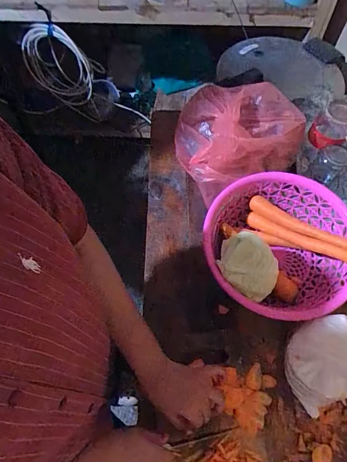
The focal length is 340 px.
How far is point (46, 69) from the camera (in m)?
1.353
